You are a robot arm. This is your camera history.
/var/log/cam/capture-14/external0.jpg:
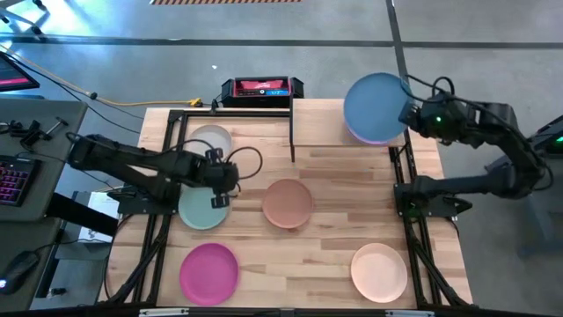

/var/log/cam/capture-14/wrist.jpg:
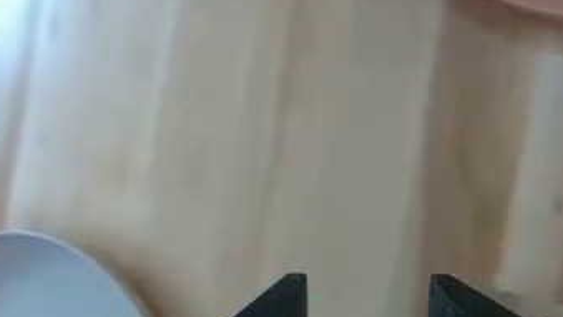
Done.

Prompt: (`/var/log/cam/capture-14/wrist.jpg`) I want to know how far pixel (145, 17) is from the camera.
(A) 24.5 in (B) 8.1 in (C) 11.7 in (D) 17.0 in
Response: (C)

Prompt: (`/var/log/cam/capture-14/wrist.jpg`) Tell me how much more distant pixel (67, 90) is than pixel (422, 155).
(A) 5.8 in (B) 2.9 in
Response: (B)

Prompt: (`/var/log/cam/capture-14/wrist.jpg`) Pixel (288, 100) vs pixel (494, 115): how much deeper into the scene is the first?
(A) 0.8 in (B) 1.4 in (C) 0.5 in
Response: (B)

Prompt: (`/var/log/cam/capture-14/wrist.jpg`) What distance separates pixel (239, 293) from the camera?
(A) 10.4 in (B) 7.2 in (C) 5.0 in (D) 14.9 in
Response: (A)

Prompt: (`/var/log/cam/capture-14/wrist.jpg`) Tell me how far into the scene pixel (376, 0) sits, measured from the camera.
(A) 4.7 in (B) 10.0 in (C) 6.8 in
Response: (B)

